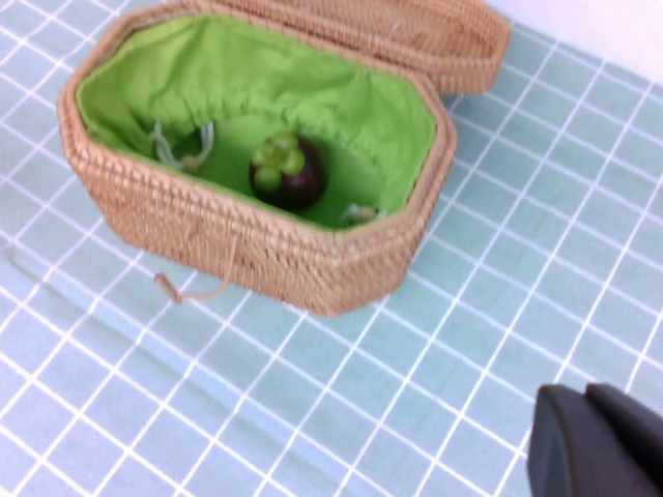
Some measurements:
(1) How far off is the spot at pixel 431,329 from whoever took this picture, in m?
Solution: Its depth is about 0.464 m.
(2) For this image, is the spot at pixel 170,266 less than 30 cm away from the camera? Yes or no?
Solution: No
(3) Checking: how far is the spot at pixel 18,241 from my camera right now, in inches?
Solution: It's 19.0 in away.
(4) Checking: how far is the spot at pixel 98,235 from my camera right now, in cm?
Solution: That's 48.0 cm.
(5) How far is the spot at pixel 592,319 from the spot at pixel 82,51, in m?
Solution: Around 0.472 m.
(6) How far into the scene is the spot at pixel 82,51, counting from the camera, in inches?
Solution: Somewhere near 21.3 in.
